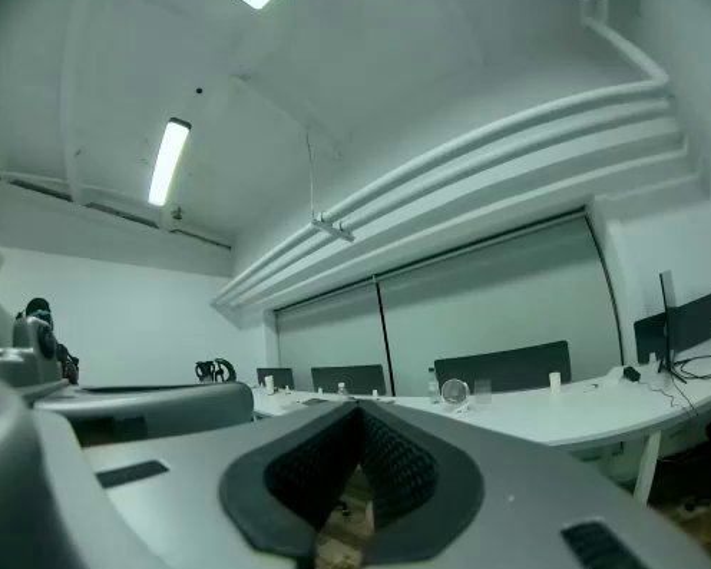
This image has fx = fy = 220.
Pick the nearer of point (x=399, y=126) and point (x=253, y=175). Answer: point (x=399, y=126)
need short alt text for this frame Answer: Wrist camera view of an office with desks and overhead pipes
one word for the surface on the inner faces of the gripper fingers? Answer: Textured
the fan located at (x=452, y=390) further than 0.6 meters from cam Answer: yes
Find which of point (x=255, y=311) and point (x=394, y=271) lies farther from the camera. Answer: point (x=255, y=311)
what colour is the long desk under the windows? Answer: White
